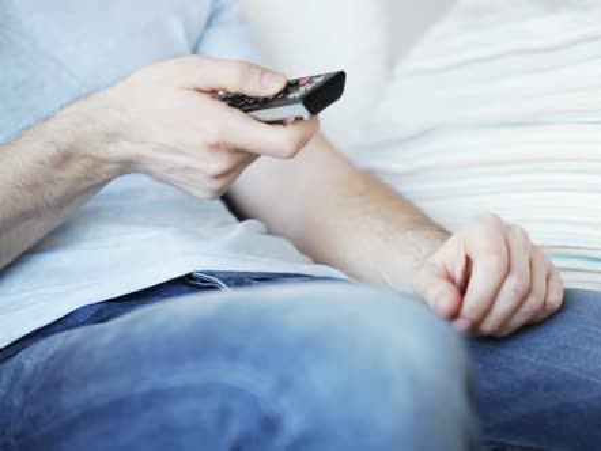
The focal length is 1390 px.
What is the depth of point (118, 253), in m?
1.126
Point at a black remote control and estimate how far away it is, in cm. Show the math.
Position in the image: (293, 98)
Edge pixels: (218, 98), (344, 87)
Apparent size = √((344 - 218)² + (98 - 87)²) = 126 px
Actual size ≈ 9.0 cm
Distance = focal length · actual size / apparent size = 1390 · 9.0 / 126 = 99.3 cm
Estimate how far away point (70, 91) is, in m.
1.175
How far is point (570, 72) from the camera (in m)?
1.355
